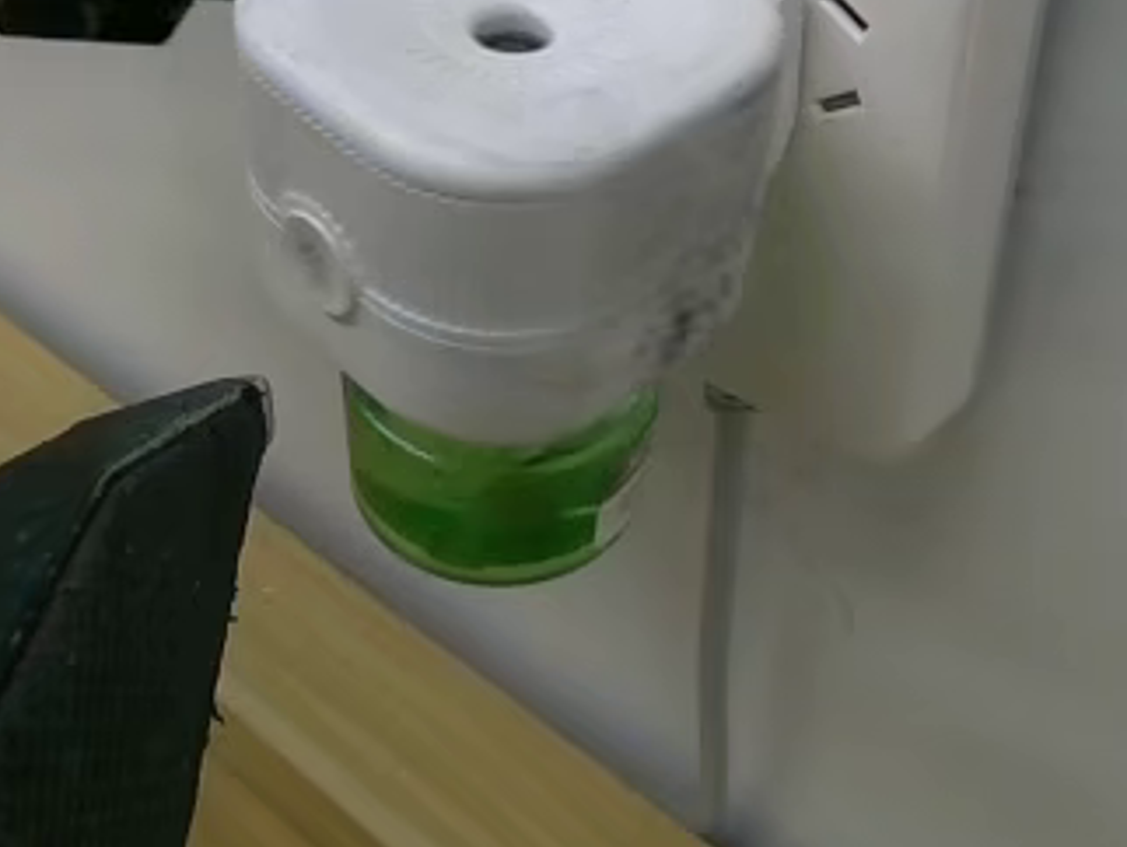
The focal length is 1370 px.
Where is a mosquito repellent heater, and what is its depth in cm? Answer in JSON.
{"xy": [505, 152], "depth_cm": 11.9}
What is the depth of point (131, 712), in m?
0.08
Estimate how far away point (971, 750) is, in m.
0.28
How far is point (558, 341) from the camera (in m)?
0.13
